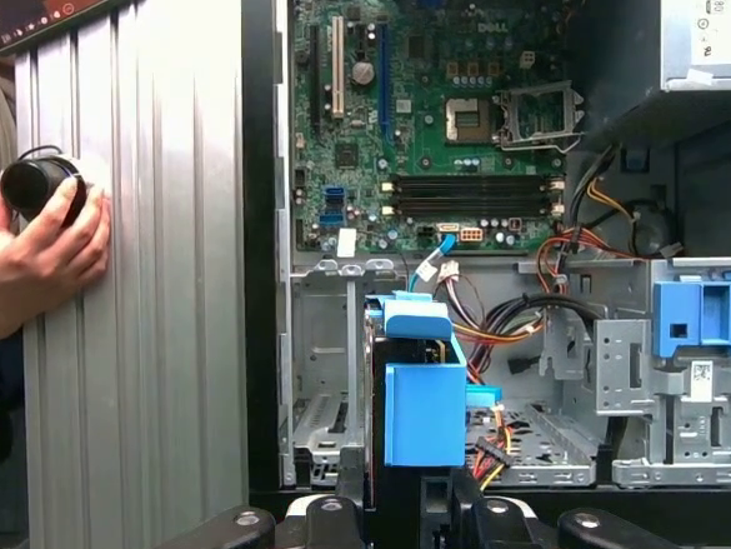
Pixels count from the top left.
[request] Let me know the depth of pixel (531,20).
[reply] 44.1 cm.
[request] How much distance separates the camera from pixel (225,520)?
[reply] 10.2 cm.
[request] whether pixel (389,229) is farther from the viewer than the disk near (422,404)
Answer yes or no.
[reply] Yes.
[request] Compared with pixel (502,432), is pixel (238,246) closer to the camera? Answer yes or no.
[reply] No.
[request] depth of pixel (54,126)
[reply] 47.8 cm.
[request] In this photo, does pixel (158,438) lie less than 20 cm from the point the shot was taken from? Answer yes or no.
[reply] No.
